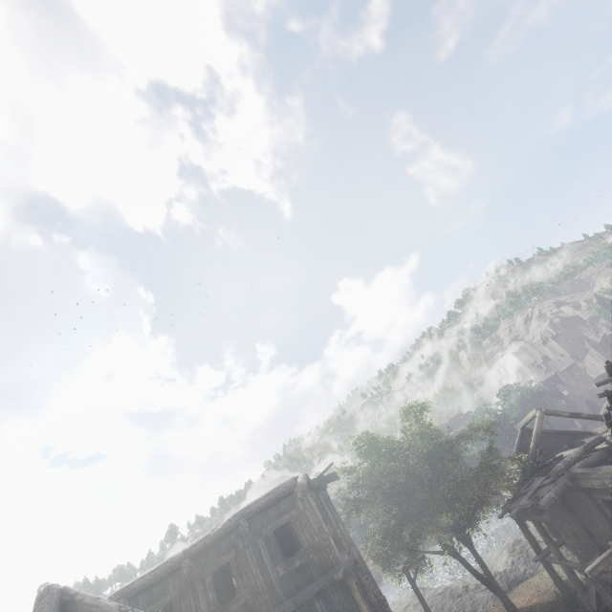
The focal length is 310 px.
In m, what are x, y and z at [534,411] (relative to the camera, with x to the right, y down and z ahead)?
(17.12, 7.93, 22.97)

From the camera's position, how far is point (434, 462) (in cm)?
2164

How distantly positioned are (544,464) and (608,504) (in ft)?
25.8

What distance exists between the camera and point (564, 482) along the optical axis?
15.9 m

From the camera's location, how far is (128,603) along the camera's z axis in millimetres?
10008

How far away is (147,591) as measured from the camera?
10.2m

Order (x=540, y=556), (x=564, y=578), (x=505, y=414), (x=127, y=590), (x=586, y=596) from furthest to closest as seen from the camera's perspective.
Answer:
(x=505, y=414)
(x=564, y=578)
(x=540, y=556)
(x=586, y=596)
(x=127, y=590)

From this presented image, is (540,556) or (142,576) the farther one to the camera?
(540,556)

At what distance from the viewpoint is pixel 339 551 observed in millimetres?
11430

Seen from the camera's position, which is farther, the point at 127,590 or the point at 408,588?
the point at 408,588

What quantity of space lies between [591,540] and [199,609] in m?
19.9

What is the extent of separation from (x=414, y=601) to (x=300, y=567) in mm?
25196

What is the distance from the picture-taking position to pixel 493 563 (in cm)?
2547

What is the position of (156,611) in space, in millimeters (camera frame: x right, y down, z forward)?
(-4917, 10039, 10055)

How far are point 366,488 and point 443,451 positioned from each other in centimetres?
565

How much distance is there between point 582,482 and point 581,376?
59.7 m

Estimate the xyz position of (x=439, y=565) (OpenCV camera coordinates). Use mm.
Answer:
(17737, 34521, 40688)

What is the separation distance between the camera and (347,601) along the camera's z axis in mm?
9273

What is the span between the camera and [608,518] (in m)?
14.8

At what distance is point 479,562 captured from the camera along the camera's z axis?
66.0 ft

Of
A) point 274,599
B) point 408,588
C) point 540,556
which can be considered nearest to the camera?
point 274,599

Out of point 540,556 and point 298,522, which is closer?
point 298,522

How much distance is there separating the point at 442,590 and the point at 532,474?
13223mm
